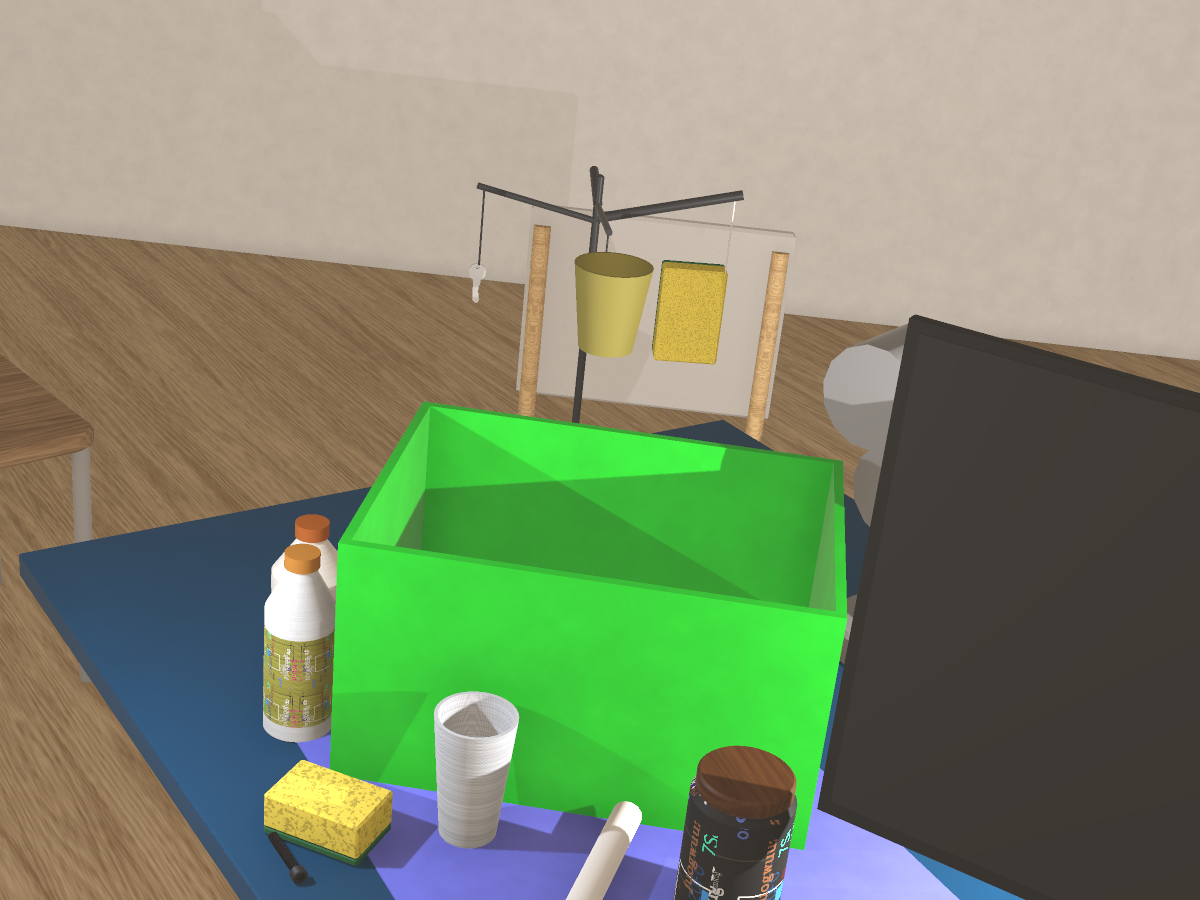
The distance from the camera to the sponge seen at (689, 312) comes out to 1.86 m.
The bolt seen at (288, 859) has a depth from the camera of 1.25 m.
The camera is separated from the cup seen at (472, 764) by 1.26 m.
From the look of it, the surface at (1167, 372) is 4.71 m from the camera.
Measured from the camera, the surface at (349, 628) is 1.31 m away.
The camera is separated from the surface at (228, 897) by 2.30 m.
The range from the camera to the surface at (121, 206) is 4.83 m.
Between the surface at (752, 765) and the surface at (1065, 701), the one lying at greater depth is the surface at (752, 765).
